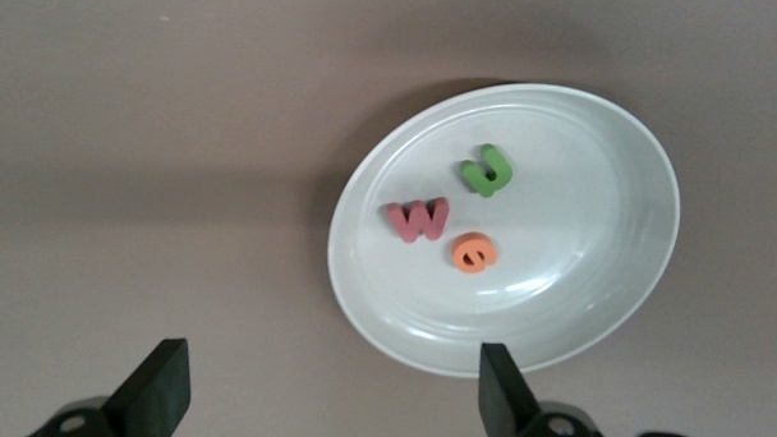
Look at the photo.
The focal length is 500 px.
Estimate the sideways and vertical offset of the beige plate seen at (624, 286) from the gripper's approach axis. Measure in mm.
Right by 169 mm, down by 27 mm.
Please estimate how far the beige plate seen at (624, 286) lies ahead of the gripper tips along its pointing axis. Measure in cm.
About 13.6 cm.
